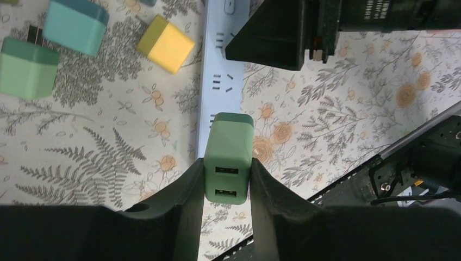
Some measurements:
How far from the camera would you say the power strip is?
Maybe 9.3 inches.
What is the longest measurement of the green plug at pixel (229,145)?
That's around 2.2 inches.
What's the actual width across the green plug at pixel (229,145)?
It measures about 1.0 inches.
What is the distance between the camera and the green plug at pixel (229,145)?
Somewhere near 5.1 inches.
